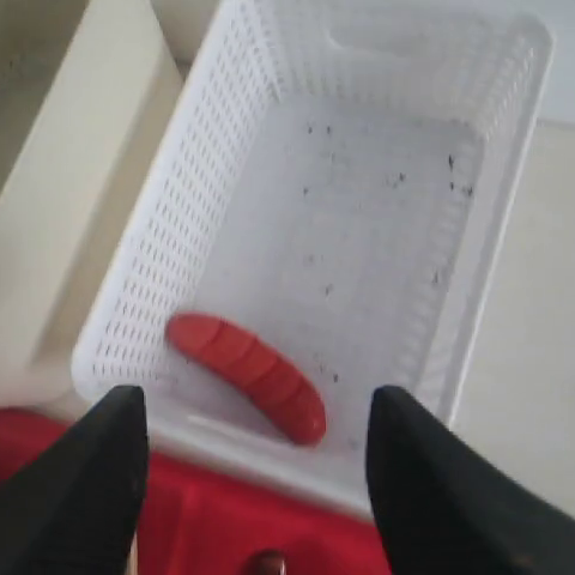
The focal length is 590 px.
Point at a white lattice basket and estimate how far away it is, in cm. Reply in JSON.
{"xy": [322, 206], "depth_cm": 32.4}
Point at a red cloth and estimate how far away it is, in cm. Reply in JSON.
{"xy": [205, 520], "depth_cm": 28.5}
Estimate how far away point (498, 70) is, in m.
0.27
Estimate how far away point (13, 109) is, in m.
0.39
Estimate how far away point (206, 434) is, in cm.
24.8
